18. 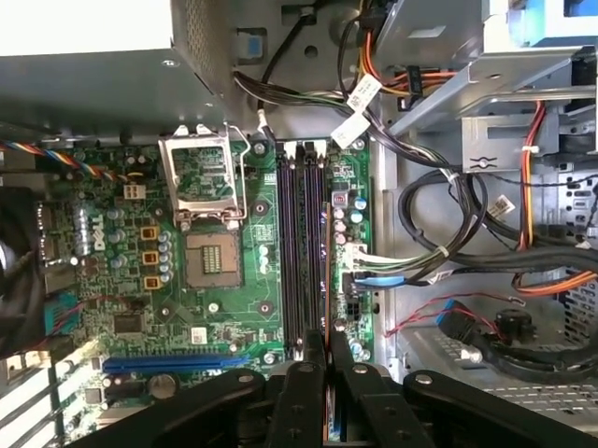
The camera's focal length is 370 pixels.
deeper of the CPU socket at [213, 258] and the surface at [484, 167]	the CPU socket at [213, 258]
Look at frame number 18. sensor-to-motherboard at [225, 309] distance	27.6 centimetres
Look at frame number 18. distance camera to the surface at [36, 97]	17.3 centimetres
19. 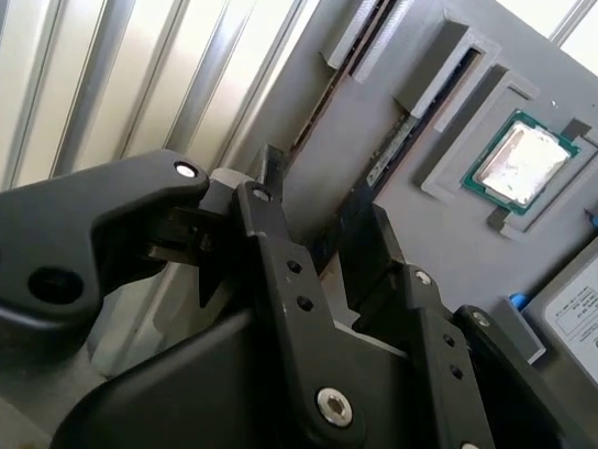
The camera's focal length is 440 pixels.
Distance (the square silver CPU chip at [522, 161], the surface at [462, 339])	11.3 centimetres
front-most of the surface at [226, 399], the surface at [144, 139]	the surface at [226, 399]
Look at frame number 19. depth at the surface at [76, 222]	7.3 centimetres
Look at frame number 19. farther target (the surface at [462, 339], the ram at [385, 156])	the ram at [385, 156]
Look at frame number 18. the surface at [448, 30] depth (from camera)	20.2 centimetres
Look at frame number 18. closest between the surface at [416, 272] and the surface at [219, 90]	the surface at [219, 90]
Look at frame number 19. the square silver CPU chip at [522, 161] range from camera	18.1 centimetres
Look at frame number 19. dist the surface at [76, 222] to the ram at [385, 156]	12.9 centimetres
